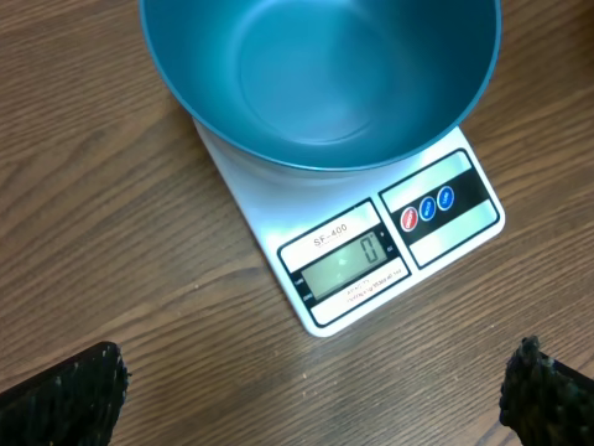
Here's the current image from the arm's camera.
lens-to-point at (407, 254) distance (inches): 9.8
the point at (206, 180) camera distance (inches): 10.6
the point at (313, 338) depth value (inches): 10.0
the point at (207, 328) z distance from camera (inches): 9.9
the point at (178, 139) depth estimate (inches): 10.8
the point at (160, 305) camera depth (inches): 10.0
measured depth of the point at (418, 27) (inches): 9.3
